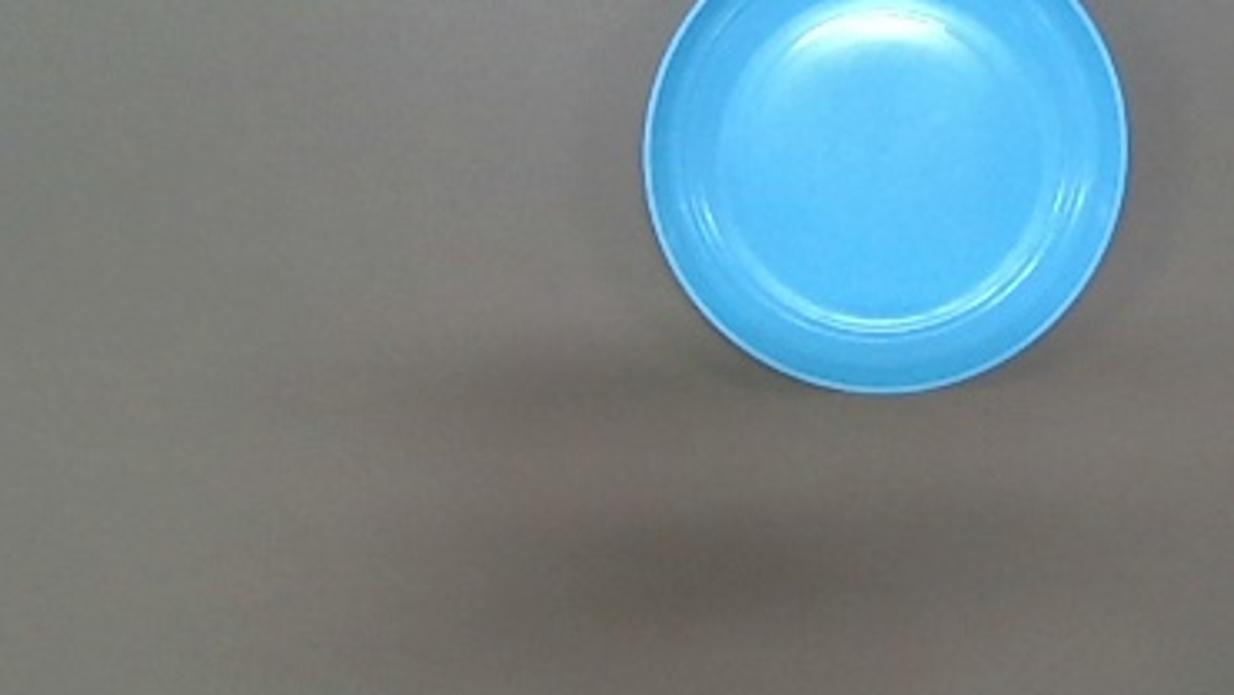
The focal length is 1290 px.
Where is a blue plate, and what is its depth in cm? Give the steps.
Location: (886, 118)
Edge pixels: (646, 151), (1125, 151)
Apparent size = 1125 - 646 = 479 px
True size ~ 19.6 cm
Depth = focal length * true size / apparent size = 1290 * 19.6 / 479 = 52.8 cm
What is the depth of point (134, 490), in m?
0.58
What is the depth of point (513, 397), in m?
0.57
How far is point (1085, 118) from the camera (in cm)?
52.9
